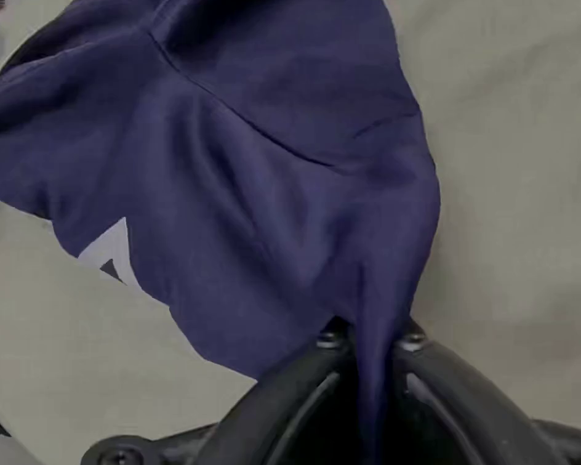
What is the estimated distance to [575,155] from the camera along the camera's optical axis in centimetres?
13.6

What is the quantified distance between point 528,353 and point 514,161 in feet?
0.307

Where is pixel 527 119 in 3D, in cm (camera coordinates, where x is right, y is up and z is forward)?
(12.6, 5.8, 15.1)

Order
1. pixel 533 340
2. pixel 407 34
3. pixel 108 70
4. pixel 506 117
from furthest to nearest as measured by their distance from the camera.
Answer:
pixel 108 70
pixel 407 34
pixel 506 117
pixel 533 340

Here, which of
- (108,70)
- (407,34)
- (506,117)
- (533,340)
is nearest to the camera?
(533,340)

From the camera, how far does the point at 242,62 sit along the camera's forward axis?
0.214m

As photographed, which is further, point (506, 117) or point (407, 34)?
point (407, 34)

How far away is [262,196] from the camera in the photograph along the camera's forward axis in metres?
0.174

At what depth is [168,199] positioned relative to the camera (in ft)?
0.629

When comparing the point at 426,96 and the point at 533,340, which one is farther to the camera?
the point at 426,96

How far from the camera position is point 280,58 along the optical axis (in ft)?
0.678

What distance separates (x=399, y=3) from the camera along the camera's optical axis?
8.03 inches

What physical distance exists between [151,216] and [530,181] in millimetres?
203

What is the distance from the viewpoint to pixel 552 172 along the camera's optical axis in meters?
0.138

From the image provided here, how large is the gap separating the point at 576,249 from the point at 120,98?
0.299 m

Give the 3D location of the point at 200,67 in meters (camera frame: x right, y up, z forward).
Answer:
(-0.067, 0.110, 0.223)

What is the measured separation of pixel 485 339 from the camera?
0.416 ft

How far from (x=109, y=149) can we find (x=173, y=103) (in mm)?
56

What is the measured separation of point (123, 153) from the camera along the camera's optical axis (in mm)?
216

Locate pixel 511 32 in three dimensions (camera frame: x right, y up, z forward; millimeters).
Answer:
(143, 130, 171)

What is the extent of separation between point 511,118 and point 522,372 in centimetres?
13.0

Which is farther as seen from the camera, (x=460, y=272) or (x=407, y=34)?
(x=407, y=34)

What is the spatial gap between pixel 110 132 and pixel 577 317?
29.5 centimetres
